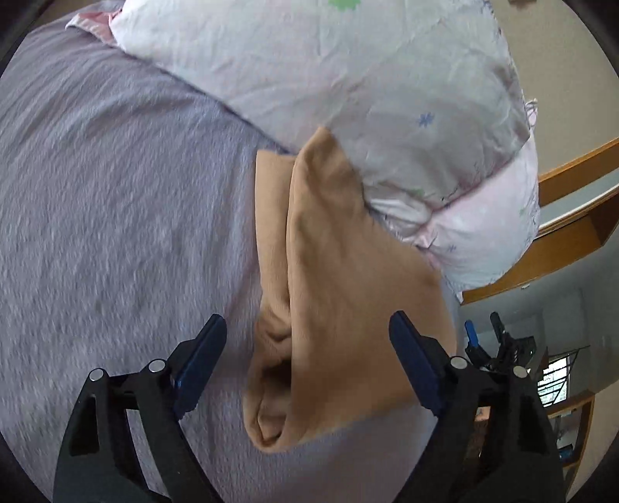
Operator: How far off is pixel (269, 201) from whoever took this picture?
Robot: 16.5 cm.
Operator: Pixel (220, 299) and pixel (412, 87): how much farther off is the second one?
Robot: 6.1 cm.
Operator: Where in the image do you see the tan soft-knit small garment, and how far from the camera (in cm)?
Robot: (341, 278), 19.1 cm
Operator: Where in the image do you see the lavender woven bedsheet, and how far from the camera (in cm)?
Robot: (116, 216), 8.7 cm
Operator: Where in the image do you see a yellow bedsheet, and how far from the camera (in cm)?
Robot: Not in the image.
